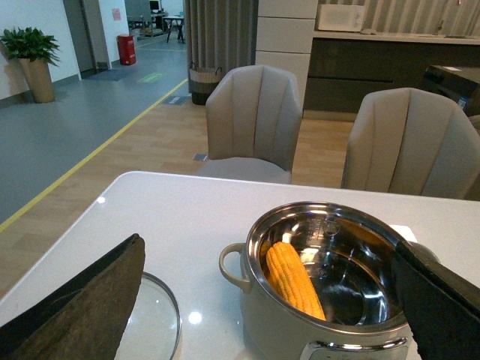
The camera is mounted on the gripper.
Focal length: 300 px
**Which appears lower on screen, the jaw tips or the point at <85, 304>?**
the point at <85, 304>

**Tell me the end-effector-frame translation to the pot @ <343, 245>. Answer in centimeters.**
right by 15.9cm; down by 25.6cm; forward by 29.0cm

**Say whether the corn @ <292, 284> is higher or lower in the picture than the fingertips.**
lower

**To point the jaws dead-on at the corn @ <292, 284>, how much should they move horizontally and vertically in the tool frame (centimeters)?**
right by 6.1cm; down by 23.9cm

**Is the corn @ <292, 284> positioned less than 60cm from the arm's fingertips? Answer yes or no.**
yes

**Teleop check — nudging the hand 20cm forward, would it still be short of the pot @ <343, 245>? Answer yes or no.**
yes

